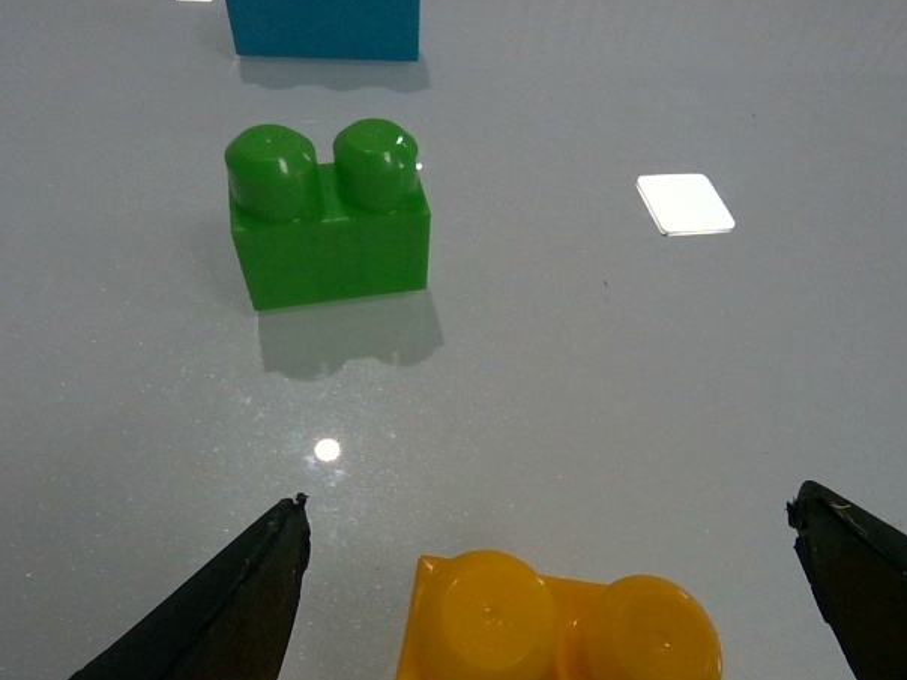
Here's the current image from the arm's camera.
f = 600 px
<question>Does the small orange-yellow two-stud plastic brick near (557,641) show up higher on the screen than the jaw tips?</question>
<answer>No.</answer>
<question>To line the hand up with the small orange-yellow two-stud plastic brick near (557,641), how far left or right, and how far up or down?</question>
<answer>The gripper is lined up with the small orange-yellow two-stud plastic brick near (557,641) once it moves 0.6 cm to the right and 3.3 cm down.</answer>
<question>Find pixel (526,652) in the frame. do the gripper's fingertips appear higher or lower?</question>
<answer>In the frame, the gripper's fingertips appear higher than pixel (526,652).</answer>
